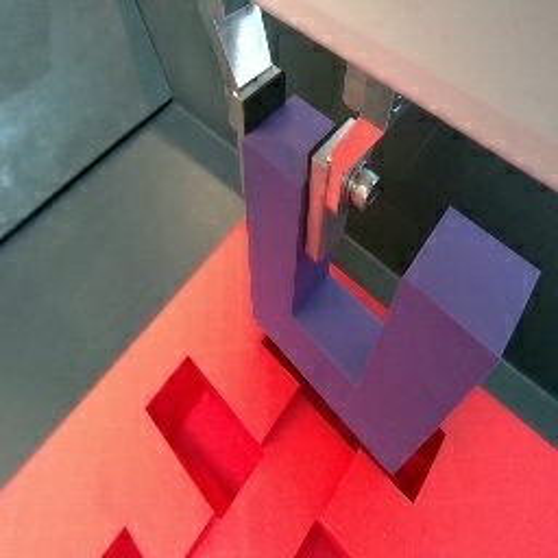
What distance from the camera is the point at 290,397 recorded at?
19.4cm

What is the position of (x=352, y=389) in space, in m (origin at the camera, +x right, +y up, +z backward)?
(0.038, -0.040, -0.164)

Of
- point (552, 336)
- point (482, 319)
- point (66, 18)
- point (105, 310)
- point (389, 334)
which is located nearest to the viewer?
point (482, 319)

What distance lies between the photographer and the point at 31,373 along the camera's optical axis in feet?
0.898

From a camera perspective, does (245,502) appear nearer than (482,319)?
No

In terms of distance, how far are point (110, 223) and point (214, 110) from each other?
0.142 metres

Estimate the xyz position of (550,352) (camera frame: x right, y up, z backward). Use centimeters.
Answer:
(18.4, -3.7, -22.4)

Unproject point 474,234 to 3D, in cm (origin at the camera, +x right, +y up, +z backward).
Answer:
(6.7, 1.1, -11.3)

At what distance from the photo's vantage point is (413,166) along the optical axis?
0.245m

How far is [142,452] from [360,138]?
0.542 ft

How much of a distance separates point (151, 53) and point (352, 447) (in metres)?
0.400

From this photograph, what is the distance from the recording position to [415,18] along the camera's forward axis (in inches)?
2.46

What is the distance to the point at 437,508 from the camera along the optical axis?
0.163 meters

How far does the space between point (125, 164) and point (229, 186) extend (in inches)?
4.96

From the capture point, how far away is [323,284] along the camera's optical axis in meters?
0.186

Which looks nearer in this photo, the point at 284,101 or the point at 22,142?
the point at 284,101

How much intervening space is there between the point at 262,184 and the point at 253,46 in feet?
0.128

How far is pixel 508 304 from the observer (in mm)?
101

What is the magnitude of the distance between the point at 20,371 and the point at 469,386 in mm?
319

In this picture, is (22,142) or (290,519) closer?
(290,519)

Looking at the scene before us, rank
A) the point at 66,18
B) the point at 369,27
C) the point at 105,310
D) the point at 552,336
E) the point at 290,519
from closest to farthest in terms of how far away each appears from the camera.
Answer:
the point at 369,27, the point at 290,519, the point at 552,336, the point at 105,310, the point at 66,18

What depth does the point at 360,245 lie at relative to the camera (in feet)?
0.982

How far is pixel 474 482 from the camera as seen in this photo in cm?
16.7
